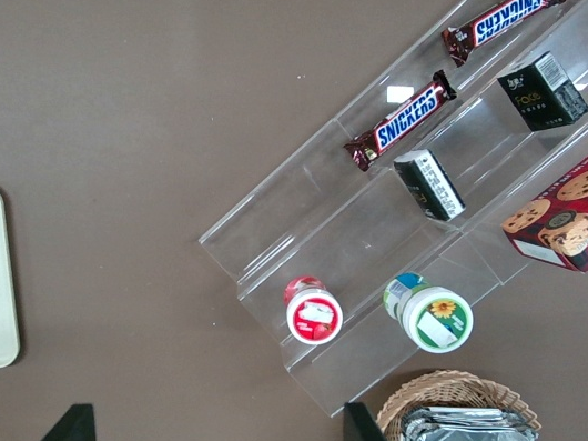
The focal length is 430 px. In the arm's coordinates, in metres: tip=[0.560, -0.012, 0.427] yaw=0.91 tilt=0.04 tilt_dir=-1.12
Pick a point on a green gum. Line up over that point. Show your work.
Green gum: at (428, 317)
Going straight down, the gripper lands at: (248, 246)
Offset right in the image: about 0.155 m
Offset up in the image: about -0.032 m
Image right, in the arm's axes = (cos(yaw), sin(yaw)) = (cos(0.91), sin(0.91)) = (0.614, 0.790)
Image up, in the arm's axes = (-sin(yaw), cos(yaw)) = (-0.790, 0.614)
Move = offset right * image right + offset up * image up = 0.155 * (0.614, 0.790) + (-0.032) * (-0.790, 0.614) = (0.120, 0.103) m
Target = tip + move = (0.560, -0.012) + (0.120, 0.103) = (0.680, 0.091) m
Length of the move = sqrt(0.120^2 + 0.103^2) = 0.158 m
Already lined up (within 0.02 m)? 0.158 >= 0.02, so no
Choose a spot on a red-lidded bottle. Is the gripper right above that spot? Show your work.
Red-lidded bottle: at (312, 314)
Going straight down, the gripper lands at: (248, 246)
Offset right in the image: about 0.065 m
Offset up in the image: about -0.047 m
Image right, in the arm's axes = (cos(yaw), sin(yaw)) = (cos(0.91), sin(0.91)) = (0.614, 0.790)
Image up, in the arm's axes = (-sin(yaw), cos(yaw)) = (-0.790, 0.614)
Move = offset right * image right + offset up * image up = 0.065 * (0.614, 0.790) + (-0.047) * (-0.790, 0.614) = (0.077, 0.022) m
Target = tip + move = (0.560, -0.012) + (0.077, 0.022) = (0.637, 0.010) m
Length of the move = sqrt(0.077^2 + 0.022^2) = 0.080 m
Lined up (within 0.02 m)? 0.080 >= 0.02, so no
